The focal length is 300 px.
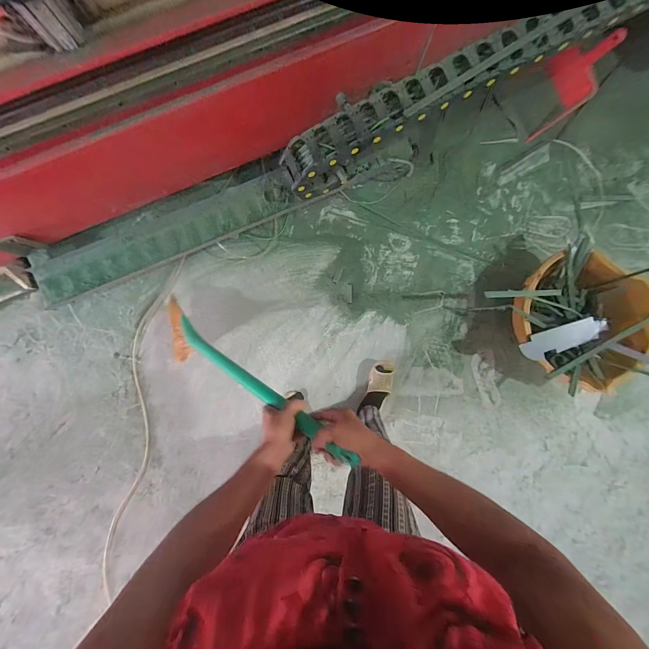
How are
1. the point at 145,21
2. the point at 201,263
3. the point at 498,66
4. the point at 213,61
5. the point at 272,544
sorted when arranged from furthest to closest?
the point at 201,263 → the point at 498,66 → the point at 213,61 → the point at 145,21 → the point at 272,544

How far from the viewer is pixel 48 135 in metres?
0.657

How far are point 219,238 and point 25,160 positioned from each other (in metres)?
0.469

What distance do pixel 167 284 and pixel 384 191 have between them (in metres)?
0.885

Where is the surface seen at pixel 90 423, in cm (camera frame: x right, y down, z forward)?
(-86.1, 36.5, 111.1)

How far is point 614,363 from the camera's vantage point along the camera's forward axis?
101.9cm

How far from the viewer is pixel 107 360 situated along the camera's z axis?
110.8 centimetres

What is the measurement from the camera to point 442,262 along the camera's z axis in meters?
1.175

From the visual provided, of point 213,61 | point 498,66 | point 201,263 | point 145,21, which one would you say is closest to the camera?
point 145,21

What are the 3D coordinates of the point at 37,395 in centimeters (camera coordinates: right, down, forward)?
(-105.0, 26.0, 110.8)

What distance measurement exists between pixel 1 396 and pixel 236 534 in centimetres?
125.7

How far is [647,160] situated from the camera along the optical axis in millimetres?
1184

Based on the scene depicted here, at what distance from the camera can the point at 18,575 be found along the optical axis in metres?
1.087

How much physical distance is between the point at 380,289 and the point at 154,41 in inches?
34.89

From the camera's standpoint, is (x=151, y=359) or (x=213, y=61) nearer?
(x=213, y=61)

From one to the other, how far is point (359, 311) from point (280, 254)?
36.8 centimetres

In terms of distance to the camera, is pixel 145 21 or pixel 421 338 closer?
pixel 145 21

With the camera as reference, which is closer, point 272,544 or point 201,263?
point 272,544

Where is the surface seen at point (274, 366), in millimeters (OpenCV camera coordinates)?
(-185, 158, 1125)

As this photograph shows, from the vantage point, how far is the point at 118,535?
42.77 inches

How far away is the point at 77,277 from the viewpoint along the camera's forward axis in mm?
963

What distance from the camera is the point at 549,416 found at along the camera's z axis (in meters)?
1.193

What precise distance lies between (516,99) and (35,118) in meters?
1.482
